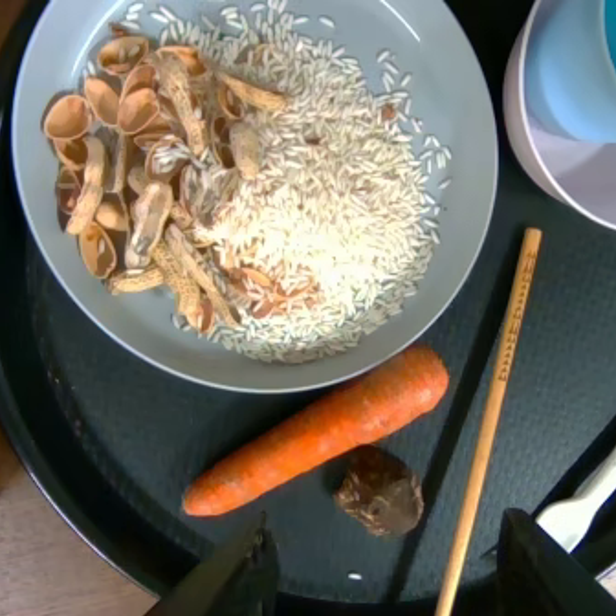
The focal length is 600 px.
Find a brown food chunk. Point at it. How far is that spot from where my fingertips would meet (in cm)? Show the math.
Where the fingertips would meet: pixel (385, 542), depth ≈ 9.5 cm
Brown food chunk: pixel (378, 494), depth ≈ 27.1 cm
Ahead = object depth - fingertip depth = 27.1 - 9.5 = 17.6 cm
Right of the fingertips ≈ -0.5 cm
Down from the fingertips ≈ 4.0 cm
Total distance = sqrt(ahead^2 + right^2 + down^2) = sqrt(17.6^2 + (-0.5)^2 + 4.0^2) = 18.1 cm
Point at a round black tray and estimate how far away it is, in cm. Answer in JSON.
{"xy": [98, 442], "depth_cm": 25.9}
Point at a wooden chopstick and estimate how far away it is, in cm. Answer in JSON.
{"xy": [492, 429], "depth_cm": 28.4}
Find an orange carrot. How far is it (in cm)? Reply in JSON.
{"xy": [327, 429], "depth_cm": 25.6}
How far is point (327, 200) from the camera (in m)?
0.243
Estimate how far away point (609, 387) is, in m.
0.310
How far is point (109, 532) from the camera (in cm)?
25.5
